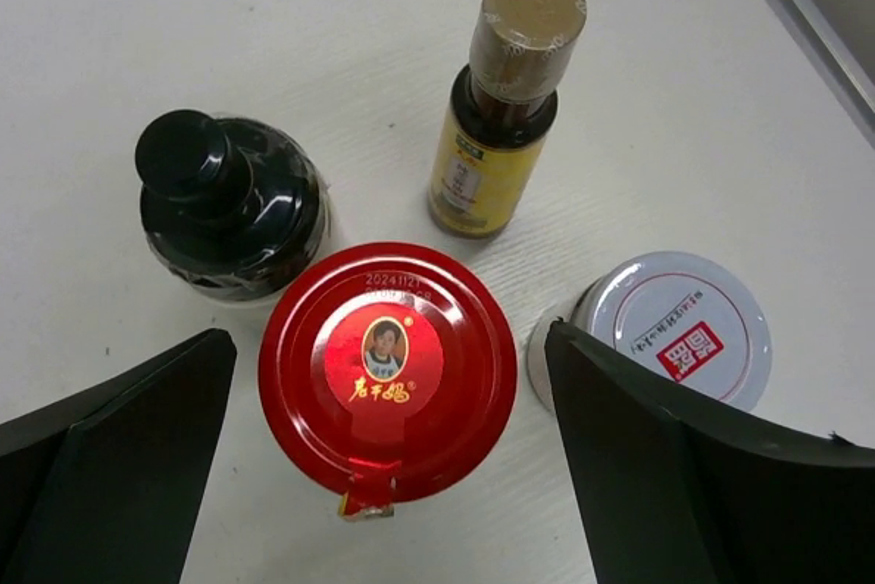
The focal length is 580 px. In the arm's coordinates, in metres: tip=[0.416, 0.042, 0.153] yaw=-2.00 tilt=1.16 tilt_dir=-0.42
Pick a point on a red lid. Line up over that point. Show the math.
Red lid: at (386, 364)
Where the gripper would land: (387, 340)
Error right in the image: about 0.000 m
Error up in the image: about -0.007 m
Image right, in the arm's axes = (cos(yaw), sin(yaw)) = (cos(-2.00), sin(-2.00)) = (-0.416, -0.909)
Image up, in the arm's axes = (-sin(yaw), cos(yaw)) = (0.909, -0.416)
Move = error right * image right + error up * image up = 0.000 * (-0.416, -0.909) + (-0.007) * (0.909, -0.416) = (-0.006, 0.003) m
Goal = tip + move = (0.416, 0.042) + (-0.006, 0.003) = (0.410, 0.045) m
Length of the move = sqrt((-0.006)^2 + 0.003^2) = 0.007 m
Lined up before moving (within 0.02 m)? 0.007 < 0.02, so yes
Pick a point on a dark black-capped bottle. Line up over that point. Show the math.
Dark black-capped bottle: at (236, 215)
Where the gripper would land: (387, 340)
Error right in the image: about -0.045 m
Error up in the image: about 0.039 m
Image right, in the arm's axes = (cos(yaw), sin(yaw)) = (cos(-2.00), sin(-2.00)) = (-0.416, -0.909)
Image up, in the arm's axes = (-sin(yaw), cos(yaw)) = (0.909, -0.416)
Move = error right * image right + error up * image up = -0.045 * (-0.416, -0.909) + 0.039 * (0.909, -0.416) = (0.054, 0.025) m
Goal = tip + move = (0.416, 0.042) + (0.054, 0.025) = (0.470, 0.067) m
Length of the move = sqrt(0.054^2 + 0.025^2) = 0.060 m
Lined up before moving (within 0.02 m)? 0.060 >= 0.02, so no
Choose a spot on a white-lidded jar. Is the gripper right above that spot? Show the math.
White-lidded jar: at (666, 308)
Where the gripper would land: (387, 340)
Error right in the image: about 0.090 m
Error up in the image: about 0.016 m
Image right, in the arm's axes = (cos(yaw), sin(yaw)) = (cos(-2.00), sin(-2.00)) = (-0.416, -0.909)
Image up, in the arm's axes = (-sin(yaw), cos(yaw)) = (0.909, -0.416)
Move = error right * image right + error up * image up = 0.090 * (-0.416, -0.909) + 0.016 * (0.909, -0.416) = (-0.023, -0.088) m
Goal = tip + move = (0.416, 0.042) + (-0.023, -0.088) = (0.393, -0.046) m
Length of the move = sqrt((-0.023)^2 + (-0.088)^2) = 0.091 m
Lined up (within 0.02 m)? 0.091 >= 0.02, so no
